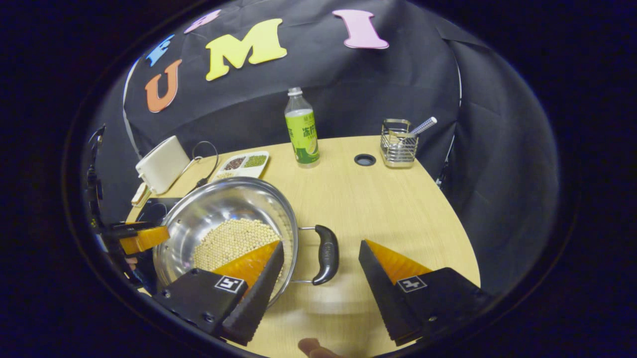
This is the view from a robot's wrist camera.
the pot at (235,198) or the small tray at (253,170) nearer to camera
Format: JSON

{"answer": "pot"}

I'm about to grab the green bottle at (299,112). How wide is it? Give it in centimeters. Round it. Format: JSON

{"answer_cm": 6}

